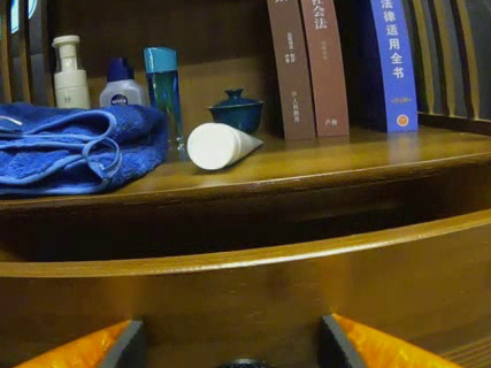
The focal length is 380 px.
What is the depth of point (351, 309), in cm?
14.1
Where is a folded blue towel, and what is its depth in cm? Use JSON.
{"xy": [48, 150], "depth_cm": 25.3}
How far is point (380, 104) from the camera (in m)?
0.410
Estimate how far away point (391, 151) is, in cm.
29.1
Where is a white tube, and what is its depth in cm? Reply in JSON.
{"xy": [221, 145], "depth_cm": 27.2}
